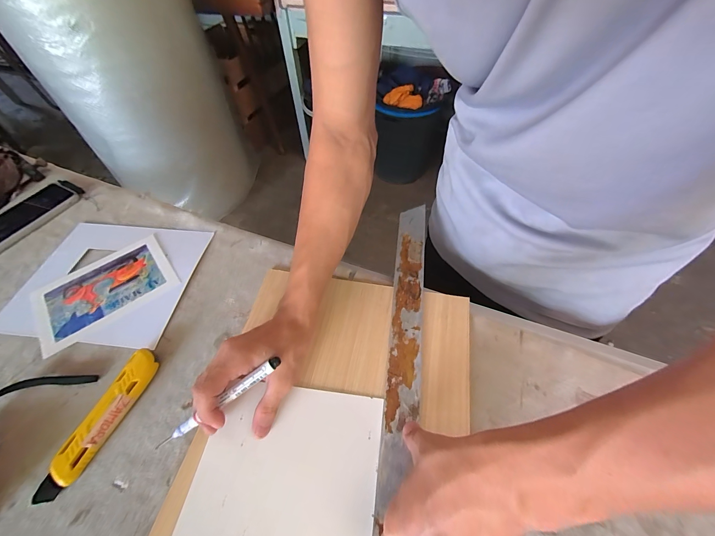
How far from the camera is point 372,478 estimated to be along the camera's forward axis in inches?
11.02

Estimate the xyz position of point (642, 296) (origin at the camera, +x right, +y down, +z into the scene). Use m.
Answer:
(0.338, 0.034, 0.364)

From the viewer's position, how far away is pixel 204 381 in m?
0.268

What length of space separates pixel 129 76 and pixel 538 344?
150.2 centimetres

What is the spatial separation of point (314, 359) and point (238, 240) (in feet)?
0.760

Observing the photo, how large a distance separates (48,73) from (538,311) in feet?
5.125

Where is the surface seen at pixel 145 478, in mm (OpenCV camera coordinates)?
(-204, 202, 294)

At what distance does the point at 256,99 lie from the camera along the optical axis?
180.3 centimetres

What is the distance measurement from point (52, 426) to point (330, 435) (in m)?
0.293

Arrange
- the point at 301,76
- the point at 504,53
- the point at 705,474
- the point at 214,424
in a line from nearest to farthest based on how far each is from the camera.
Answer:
1. the point at 705,474
2. the point at 504,53
3. the point at 214,424
4. the point at 301,76

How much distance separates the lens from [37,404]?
1.083 ft

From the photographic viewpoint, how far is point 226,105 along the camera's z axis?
150.1 cm

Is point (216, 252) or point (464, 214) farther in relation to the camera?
point (216, 252)

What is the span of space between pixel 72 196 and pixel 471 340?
686mm

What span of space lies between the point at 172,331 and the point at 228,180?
141.0 centimetres

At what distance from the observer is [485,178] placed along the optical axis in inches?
14.62

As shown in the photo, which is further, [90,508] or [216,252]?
[216,252]

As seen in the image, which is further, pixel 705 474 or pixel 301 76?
pixel 301 76

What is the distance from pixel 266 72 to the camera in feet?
5.975

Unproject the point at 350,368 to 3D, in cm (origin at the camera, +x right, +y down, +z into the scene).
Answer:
(-0.7, 11.3, 34.3)

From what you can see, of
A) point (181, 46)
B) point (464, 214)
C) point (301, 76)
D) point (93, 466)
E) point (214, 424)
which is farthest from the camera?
point (301, 76)

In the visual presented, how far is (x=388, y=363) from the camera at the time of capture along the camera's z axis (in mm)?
340

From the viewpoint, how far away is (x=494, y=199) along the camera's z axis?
36.9 centimetres
